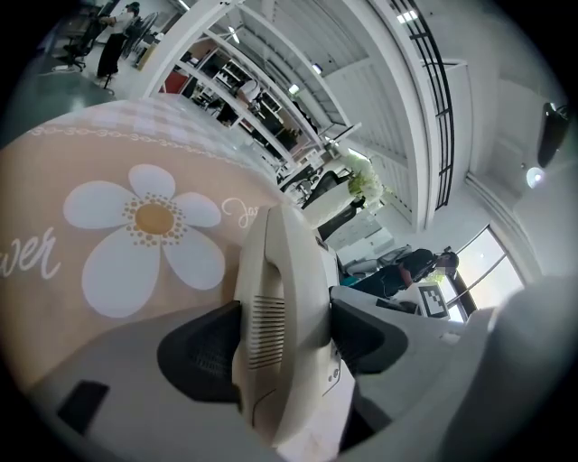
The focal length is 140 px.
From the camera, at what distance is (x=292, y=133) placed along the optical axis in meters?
1.970

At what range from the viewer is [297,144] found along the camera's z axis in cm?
210.1

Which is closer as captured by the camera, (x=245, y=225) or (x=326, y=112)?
(x=245, y=225)

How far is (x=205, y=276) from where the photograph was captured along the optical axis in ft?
0.392

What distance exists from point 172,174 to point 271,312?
20.6cm

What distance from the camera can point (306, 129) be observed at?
132.5 centimetres

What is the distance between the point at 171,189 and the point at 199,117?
6.048 feet

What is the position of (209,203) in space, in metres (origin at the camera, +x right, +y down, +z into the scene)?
(-0.111, -0.041, 0.176)

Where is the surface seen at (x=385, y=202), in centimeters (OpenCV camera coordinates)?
(298.0, -91.5, 360.2)

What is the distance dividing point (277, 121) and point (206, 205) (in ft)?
7.483

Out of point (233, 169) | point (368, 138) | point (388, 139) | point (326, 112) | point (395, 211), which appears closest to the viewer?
point (233, 169)

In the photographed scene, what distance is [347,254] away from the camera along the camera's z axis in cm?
339.5

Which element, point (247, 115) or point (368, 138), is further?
point (368, 138)

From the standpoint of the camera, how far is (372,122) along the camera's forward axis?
2071 mm

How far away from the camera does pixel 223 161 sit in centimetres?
27.1

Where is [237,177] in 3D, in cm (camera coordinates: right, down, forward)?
(-11.1, -12.4, 28.5)

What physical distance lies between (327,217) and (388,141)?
3125 mm

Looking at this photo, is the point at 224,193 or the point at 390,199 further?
the point at 390,199

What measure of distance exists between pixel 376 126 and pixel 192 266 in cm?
351.4

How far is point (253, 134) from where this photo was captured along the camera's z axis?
1.793 metres

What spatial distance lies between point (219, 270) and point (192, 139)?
0.931 feet

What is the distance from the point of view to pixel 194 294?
0.333ft

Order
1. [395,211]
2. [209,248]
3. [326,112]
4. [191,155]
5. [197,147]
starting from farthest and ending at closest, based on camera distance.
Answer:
1. [395,211]
2. [326,112]
3. [197,147]
4. [191,155]
5. [209,248]
